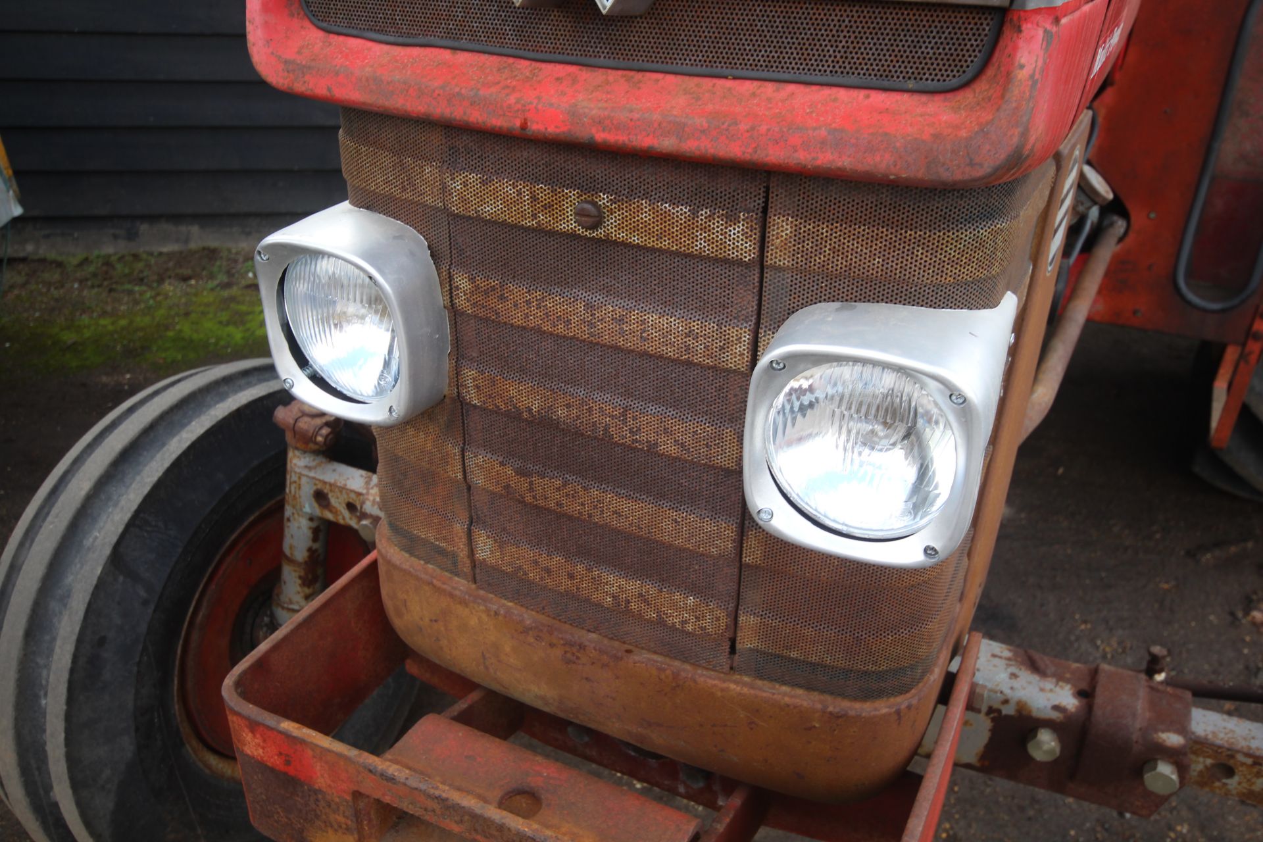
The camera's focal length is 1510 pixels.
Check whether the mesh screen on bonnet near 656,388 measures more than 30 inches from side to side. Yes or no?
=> no
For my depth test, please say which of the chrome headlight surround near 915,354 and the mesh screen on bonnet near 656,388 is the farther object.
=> mesh screen on bonnet
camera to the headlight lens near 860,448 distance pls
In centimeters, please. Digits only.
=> 105
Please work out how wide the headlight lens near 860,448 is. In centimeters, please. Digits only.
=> 14
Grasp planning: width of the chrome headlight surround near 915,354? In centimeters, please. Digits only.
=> 17
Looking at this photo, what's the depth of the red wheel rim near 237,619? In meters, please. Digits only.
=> 1.74
